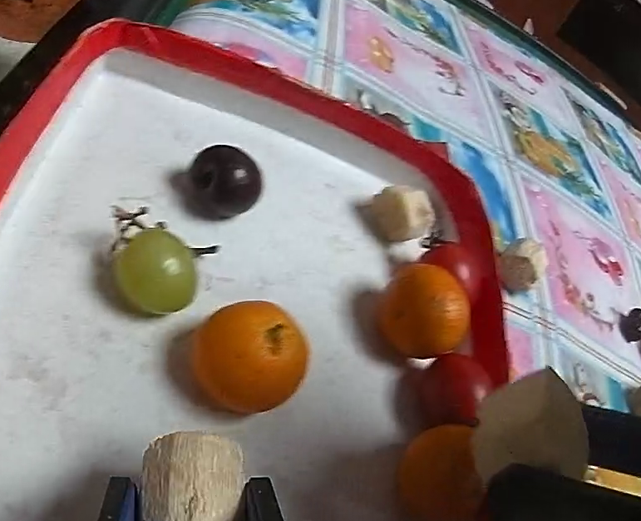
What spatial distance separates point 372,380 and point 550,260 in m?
0.18

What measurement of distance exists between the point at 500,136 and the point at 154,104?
0.886 feet

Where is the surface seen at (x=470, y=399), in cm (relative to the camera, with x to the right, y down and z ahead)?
(5.6, 4.7, 17.6)

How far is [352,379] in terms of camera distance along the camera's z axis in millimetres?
184

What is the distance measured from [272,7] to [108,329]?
0.27m

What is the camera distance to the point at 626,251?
0.39 metres

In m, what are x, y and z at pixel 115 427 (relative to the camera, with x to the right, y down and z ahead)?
(-0.059, 0.048, 0.134)

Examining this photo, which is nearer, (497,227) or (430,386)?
(430,386)

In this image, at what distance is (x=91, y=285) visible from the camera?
0.16 metres

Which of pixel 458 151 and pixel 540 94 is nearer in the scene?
pixel 458 151

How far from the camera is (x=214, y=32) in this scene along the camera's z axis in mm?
285

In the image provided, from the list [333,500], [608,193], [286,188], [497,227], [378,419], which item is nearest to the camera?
[333,500]

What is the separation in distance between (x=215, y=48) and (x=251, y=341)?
143 mm

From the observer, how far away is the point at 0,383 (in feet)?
0.41

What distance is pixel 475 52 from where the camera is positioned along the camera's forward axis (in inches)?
19.11

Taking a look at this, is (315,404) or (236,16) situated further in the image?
(236,16)

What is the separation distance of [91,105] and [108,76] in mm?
23

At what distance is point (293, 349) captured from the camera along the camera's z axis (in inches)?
5.79

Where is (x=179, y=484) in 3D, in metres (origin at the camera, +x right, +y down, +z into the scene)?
(-0.029, 0.047, 0.097)

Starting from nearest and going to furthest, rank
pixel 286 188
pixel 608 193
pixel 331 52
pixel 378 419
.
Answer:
pixel 378 419 < pixel 286 188 < pixel 331 52 < pixel 608 193

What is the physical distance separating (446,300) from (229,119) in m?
0.13

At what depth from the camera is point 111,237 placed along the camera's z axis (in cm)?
17.0

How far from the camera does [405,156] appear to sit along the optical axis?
0.26 m
